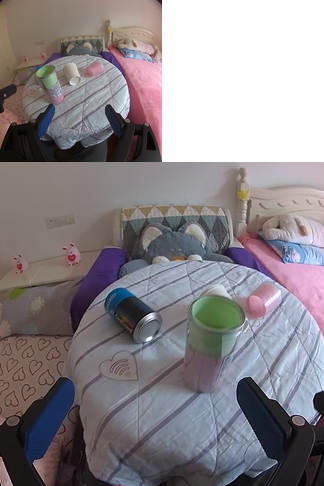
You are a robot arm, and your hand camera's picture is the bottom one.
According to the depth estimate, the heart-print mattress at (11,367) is eighty-four centimetres from the camera.
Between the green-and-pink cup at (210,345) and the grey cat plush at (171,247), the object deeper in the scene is the grey cat plush.
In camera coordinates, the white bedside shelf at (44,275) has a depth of one hundred twenty centimetres.
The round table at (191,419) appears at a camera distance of twenty-four centimetres.
